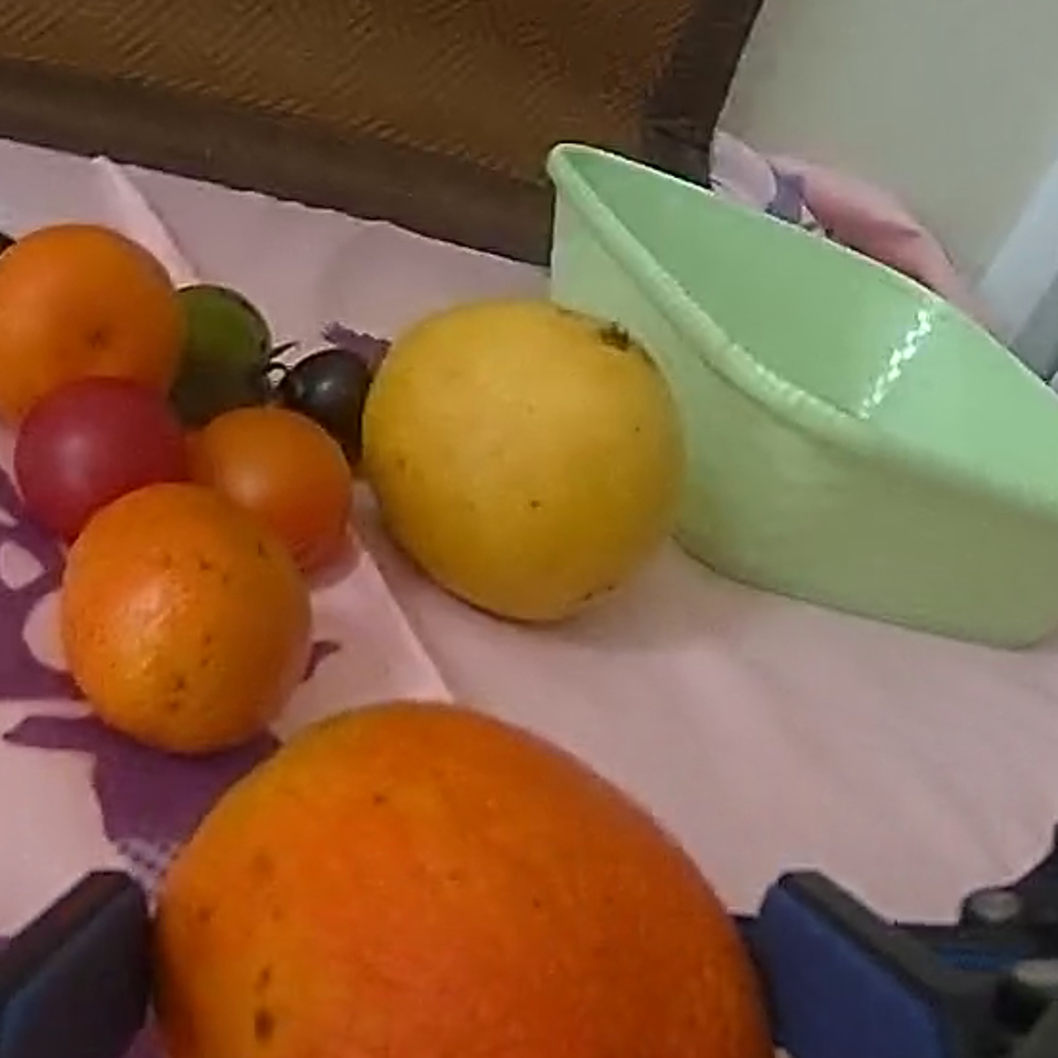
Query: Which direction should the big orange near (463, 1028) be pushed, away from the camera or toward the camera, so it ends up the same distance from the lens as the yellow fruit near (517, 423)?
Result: Away from the camera
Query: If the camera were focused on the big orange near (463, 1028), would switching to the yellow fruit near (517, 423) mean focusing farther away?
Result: Yes
